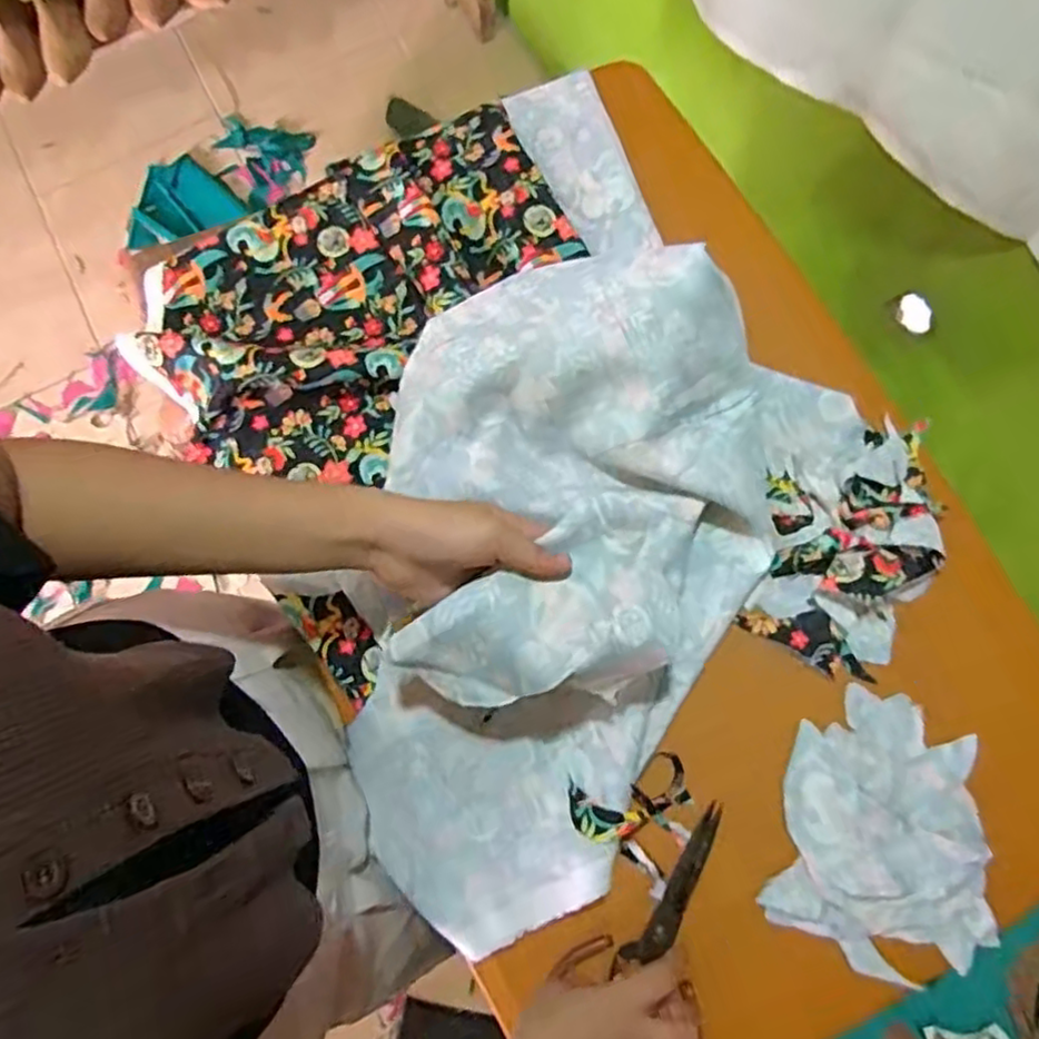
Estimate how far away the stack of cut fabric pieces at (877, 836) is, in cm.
51.4
